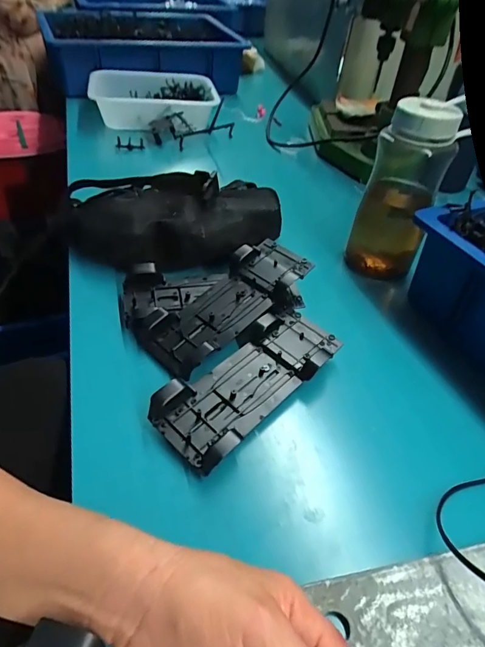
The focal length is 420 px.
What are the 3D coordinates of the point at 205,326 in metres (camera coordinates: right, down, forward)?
(-0.039, 0.003, 0.437)

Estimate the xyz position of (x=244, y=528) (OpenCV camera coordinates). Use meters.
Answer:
(0.002, 0.153, 0.315)

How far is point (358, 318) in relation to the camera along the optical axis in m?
0.548

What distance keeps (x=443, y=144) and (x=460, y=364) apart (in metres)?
0.239

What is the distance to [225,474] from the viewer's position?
346 millimetres

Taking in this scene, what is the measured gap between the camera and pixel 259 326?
42.8 centimetres

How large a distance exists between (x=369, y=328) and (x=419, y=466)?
199 millimetres

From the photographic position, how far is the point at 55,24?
3.267 feet

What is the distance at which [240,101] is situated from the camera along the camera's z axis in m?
1.156

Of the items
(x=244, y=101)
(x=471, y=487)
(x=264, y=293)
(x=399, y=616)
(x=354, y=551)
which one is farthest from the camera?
(x=244, y=101)

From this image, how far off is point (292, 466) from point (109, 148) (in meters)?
0.691

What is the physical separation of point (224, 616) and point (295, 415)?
221 millimetres

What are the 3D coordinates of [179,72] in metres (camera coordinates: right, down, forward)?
(-0.143, -0.573, 0.965)

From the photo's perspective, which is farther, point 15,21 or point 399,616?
point 15,21

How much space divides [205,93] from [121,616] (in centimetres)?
93.6

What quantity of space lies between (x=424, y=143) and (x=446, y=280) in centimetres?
14.9

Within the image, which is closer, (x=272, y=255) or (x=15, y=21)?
(x=272, y=255)

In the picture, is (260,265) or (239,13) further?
(239,13)

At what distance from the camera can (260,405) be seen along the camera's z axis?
378 millimetres

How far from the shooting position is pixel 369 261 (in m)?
0.570

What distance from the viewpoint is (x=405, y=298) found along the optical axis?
524 mm

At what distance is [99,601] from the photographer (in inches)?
8.23

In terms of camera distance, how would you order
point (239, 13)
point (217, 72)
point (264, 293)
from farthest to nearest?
point (239, 13), point (217, 72), point (264, 293)
